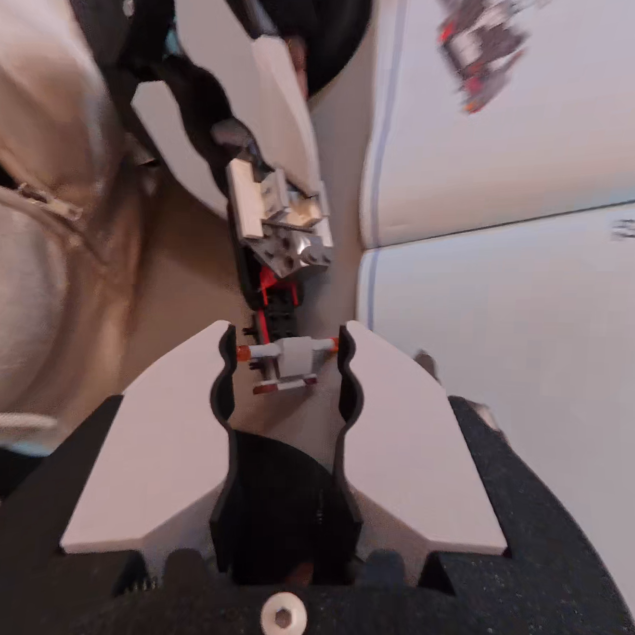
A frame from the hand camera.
Input: Looking at this photo, what's the depth of the spot at (535, 401) in mm? Reply in plain English.
Output: 146 mm.
Input: Distance from camera: which is greater, the spot at (233, 314) or the spot at (498, 367)? Reply in plain English.
Output: Looks like the spot at (233, 314).
Input: In this picture, how far from the camera is the spot at (163, 451) in mm? Reply in plain English.
Output: Close to 74 mm.
Input: Distance from the spot at (233, 314) to the spot at (535, 401) in mm? Reply in plain English.
Output: It's about 163 mm.
Input: Given the spot at (126, 188) and the spot at (524, 459), return the one closer to the camera. Reply in plain English.
Output: The spot at (524, 459) is closer to the camera.
Input: How far does the spot at (38, 325) lie from the point of view of this shot in mm? Reply in plain English.
Output: Approximately 221 mm.
Input: Any idea how far the spot at (163, 451) is from the spot at (524, 459) in mm? Reply in plain English.
Output: 128 mm
Input: how far is the spot at (126, 188) from the spot at (498, 367) in real life
[mm] Reply in plain English.
Output: Approximately 294 mm.
